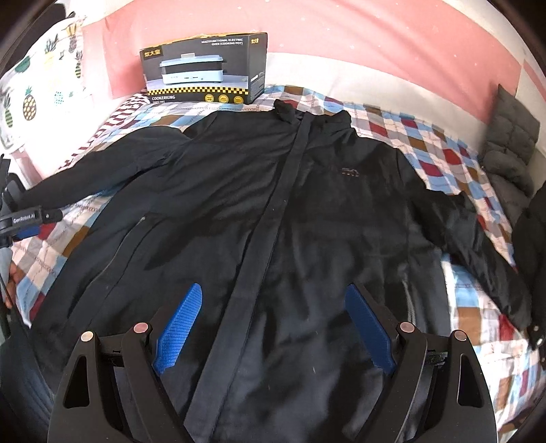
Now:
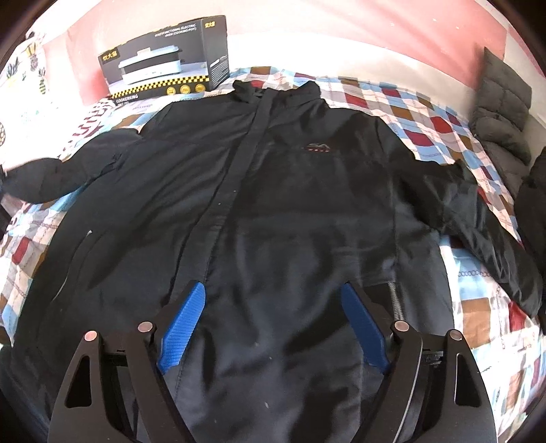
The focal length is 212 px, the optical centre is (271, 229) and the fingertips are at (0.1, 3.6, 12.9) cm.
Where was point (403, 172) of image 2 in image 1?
[415, 199]
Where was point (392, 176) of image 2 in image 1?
[407, 201]
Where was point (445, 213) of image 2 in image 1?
[446, 234]
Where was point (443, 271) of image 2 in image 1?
[443, 280]
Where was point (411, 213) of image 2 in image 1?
[420, 232]
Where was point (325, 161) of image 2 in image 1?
[355, 183]
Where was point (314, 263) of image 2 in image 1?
[350, 261]
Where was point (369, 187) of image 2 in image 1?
[389, 209]
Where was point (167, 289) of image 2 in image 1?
[233, 274]
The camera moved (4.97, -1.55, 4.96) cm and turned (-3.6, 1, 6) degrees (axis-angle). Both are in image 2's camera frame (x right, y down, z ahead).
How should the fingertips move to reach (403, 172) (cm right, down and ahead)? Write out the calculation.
In image 1: (415, 199)
Lens distortion: too large to triangulate
Estimated depth ~ 23.9 cm
Right of the camera ~ 17.9 cm
Down from the camera ~ -7.7 cm
Offset = (right, down, depth) - fingertips = (17.9, -7.7, 23.9) - (0.1, 3.6, 12.9) = (17.8, -11.3, 11.0) cm
Would the fingertips close on that exact spot? no
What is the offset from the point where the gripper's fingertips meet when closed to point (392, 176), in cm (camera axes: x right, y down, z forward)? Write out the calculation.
In image 1: (407, 201)
Lens distortion: too large to triangulate
Estimated depth ~ 24.2 cm
Right of the camera ~ 16.1 cm
Down from the camera ~ -7.1 cm
Offset = (right, down, depth) - fingertips = (16.1, -7.1, 24.2) - (0.1, 3.6, 12.9) = (16.0, -10.7, 11.3) cm
Would the fingertips close on that exact spot? no
